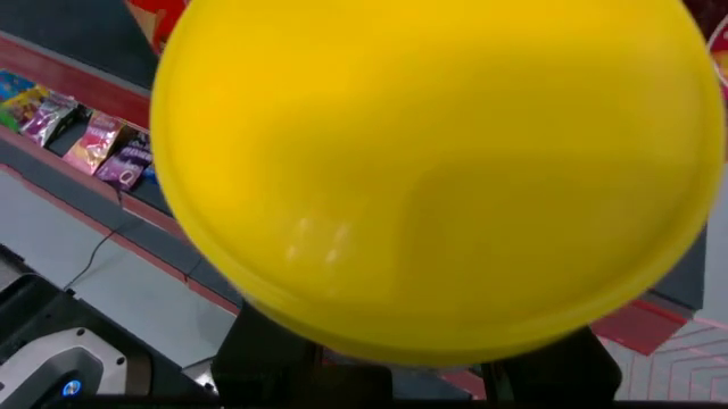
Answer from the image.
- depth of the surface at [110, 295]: 127.1 centimeters.
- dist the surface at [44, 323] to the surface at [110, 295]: 101.4 centimeters.
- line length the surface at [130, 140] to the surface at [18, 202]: 95.0 centimeters.
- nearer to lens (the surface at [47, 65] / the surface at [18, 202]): The surface at [47, 65].
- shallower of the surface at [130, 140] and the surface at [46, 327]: The surface at [46, 327].
